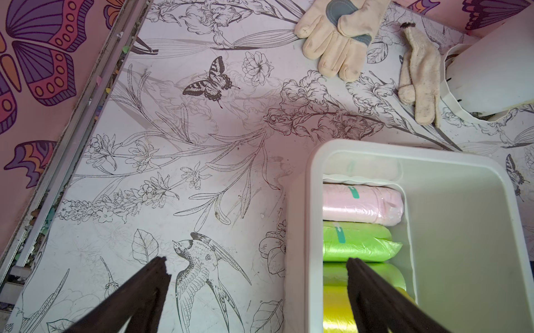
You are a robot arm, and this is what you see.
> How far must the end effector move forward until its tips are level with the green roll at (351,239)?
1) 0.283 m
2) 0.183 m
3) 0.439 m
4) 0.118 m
4)
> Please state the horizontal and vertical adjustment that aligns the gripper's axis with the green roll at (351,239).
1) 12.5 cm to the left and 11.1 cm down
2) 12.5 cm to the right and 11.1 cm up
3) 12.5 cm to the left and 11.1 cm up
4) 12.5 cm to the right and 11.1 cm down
4)
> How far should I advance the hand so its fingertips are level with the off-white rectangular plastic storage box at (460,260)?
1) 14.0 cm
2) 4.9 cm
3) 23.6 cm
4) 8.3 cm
4)
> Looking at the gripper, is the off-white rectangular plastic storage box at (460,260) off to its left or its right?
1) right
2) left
1)
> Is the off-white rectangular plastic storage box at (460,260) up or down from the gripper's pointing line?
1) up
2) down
2)
